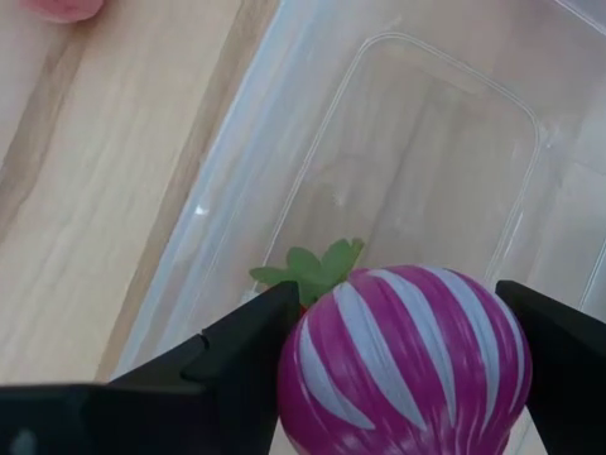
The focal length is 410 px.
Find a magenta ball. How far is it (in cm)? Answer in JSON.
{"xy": [404, 381], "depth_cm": 6.8}
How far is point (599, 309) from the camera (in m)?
0.17
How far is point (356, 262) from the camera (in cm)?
14.9
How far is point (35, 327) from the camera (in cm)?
12.9
